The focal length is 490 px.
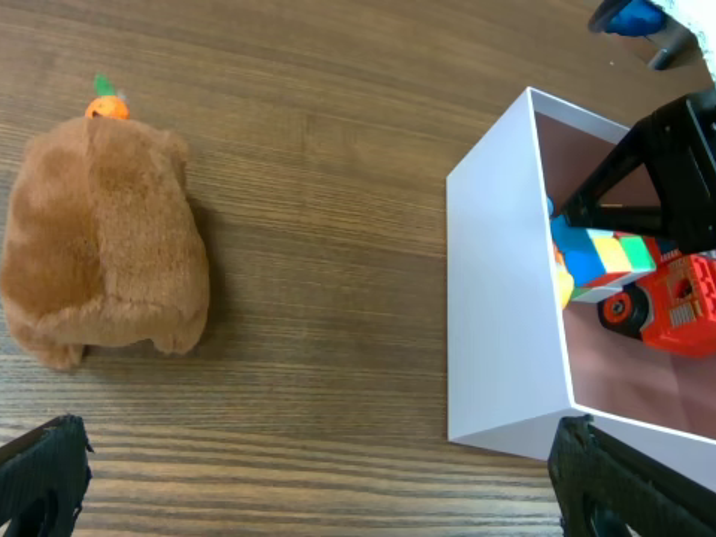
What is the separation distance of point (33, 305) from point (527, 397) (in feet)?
0.67

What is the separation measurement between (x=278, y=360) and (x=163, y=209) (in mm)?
107

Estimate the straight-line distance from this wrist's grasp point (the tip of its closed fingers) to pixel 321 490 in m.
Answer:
0.15

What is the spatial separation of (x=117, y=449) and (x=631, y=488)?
0.659 ft

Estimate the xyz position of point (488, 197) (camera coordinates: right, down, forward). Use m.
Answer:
(0.077, -0.042, 0.295)

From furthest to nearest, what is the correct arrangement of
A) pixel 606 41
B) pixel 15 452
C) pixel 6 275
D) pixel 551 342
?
1. pixel 606 41
2. pixel 551 342
3. pixel 6 275
4. pixel 15 452

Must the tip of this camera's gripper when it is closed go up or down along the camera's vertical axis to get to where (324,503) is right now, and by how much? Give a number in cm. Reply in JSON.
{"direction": "down", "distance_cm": 7.8}

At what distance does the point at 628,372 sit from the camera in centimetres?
34.3

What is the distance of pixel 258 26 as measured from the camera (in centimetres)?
36.1

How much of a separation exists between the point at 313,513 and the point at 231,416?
0.195 feet

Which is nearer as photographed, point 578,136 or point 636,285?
point 578,136

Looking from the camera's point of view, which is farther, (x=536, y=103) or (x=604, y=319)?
(x=604, y=319)

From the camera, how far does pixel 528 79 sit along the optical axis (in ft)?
1.53

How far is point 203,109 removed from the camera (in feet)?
1.00

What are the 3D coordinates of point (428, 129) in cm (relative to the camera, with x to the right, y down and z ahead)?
(5.4, -10.8, 38.1)

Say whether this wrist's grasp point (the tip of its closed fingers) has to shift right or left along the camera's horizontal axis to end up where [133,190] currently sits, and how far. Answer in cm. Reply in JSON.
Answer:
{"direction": "left", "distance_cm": 7.4}

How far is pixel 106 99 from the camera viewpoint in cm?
22.4

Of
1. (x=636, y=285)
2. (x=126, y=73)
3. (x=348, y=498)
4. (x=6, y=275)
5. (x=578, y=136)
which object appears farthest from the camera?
(x=636, y=285)

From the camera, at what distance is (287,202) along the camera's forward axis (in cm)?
29.8

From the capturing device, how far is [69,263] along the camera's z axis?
0.530ft

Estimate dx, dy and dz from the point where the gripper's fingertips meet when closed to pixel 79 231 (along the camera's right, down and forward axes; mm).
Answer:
(-88, -47, 66)

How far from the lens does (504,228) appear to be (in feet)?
0.89

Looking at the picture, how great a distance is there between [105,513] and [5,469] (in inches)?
6.03

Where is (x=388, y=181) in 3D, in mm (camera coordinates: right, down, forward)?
(21, -61, 339)

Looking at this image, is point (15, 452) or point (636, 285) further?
point (636, 285)

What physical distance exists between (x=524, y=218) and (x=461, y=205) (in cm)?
7.3

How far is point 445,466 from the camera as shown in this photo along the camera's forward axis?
0.26 meters
